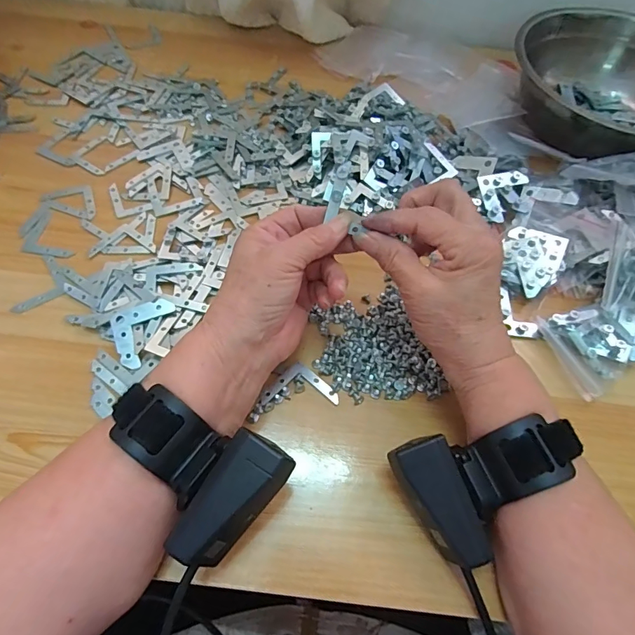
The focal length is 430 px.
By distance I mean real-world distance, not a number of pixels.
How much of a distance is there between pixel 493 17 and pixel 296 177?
1.315 feet

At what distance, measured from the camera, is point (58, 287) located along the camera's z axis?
0.34 m

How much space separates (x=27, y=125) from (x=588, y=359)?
1.841ft

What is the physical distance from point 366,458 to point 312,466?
3.7cm

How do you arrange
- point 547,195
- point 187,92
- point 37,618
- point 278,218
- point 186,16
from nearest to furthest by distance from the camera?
point 37,618
point 278,218
point 547,195
point 187,92
point 186,16

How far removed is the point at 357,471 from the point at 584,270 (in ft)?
0.82

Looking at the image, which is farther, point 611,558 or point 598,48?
point 598,48

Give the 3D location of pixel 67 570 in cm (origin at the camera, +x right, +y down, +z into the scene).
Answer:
(-11.6, 11.7, 20.0)

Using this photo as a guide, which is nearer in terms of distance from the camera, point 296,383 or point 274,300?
point 274,300

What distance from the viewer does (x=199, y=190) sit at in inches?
15.66

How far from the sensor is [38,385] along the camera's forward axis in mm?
298

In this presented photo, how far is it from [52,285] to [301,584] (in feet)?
0.93

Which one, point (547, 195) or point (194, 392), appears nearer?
point (194, 392)

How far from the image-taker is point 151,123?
44.6cm

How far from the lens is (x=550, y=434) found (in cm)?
23.3

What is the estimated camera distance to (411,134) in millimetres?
395

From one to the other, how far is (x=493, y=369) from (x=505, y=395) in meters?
0.01

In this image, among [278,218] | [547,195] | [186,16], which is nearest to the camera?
[278,218]

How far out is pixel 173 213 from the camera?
0.38 m

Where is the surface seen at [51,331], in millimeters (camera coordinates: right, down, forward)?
(-197, 10, 319)

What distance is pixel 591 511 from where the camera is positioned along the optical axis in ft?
0.71

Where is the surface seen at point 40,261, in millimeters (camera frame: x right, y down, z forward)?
(-226, -46, 351)

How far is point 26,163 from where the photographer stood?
0.41m
